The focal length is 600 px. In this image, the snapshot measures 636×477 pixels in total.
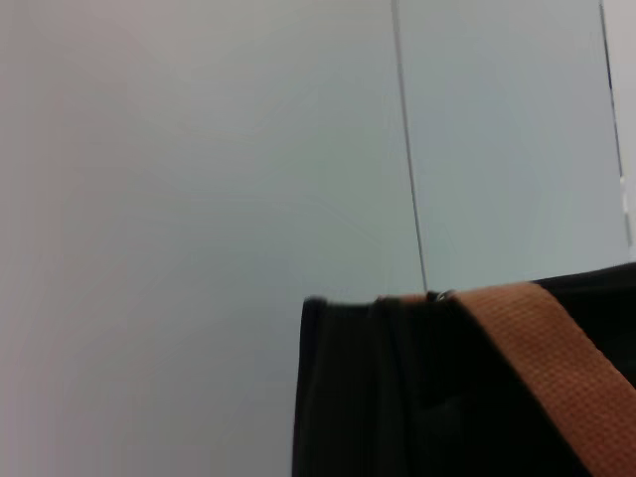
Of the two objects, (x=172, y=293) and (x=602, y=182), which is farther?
(x=602, y=182)

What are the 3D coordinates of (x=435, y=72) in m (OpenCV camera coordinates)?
(0.114, -0.156, 0.560)

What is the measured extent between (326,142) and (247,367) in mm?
182

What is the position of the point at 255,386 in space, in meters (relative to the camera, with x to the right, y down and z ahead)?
(-0.036, 0.094, 0.391)

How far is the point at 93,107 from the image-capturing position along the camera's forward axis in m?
0.343

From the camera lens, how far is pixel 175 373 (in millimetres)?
358

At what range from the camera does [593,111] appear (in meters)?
0.726

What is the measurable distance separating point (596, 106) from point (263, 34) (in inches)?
18.97

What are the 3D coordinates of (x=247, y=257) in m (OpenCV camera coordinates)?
(-0.043, 0.011, 0.407)

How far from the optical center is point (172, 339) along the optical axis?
0.360m

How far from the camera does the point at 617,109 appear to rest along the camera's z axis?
2.457 feet

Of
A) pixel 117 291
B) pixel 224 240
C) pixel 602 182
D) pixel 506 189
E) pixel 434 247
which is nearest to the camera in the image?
pixel 117 291

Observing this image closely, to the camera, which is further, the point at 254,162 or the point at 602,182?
the point at 602,182

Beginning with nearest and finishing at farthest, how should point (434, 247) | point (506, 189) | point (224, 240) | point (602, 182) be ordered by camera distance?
point (224, 240)
point (434, 247)
point (506, 189)
point (602, 182)

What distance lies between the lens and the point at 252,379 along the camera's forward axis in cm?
39.1

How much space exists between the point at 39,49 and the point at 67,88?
0.024 metres

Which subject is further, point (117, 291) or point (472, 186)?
point (472, 186)

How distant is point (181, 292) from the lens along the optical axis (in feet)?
1.198

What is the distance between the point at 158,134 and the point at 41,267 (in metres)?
0.107

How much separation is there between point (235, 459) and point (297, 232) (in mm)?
159

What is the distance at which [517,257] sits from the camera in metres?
0.607

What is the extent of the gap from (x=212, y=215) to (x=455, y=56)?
0.319 meters

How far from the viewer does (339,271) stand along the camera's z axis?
0.456m
